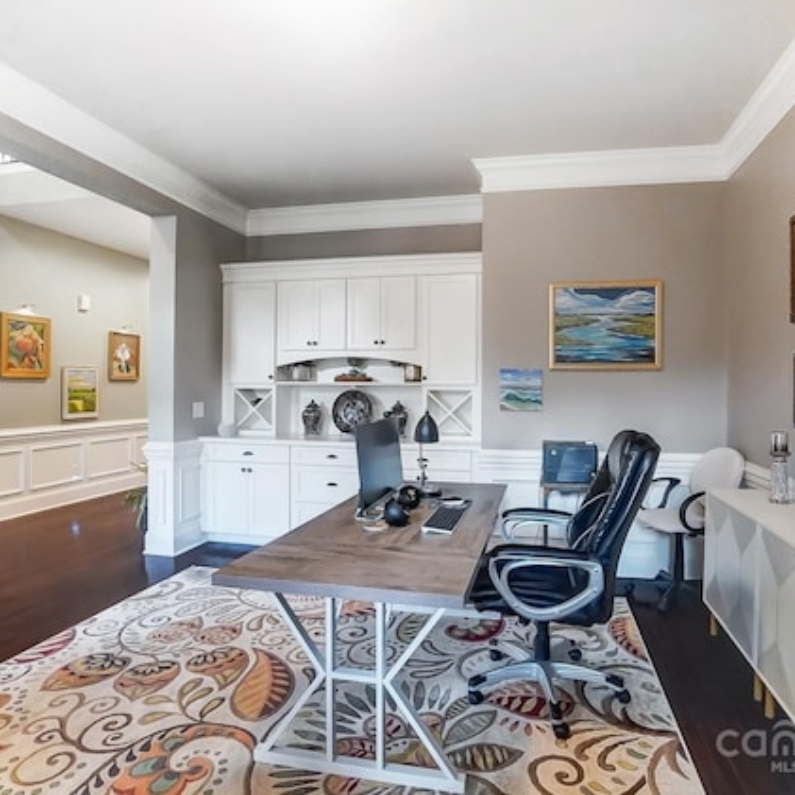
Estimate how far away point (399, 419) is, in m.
4.688
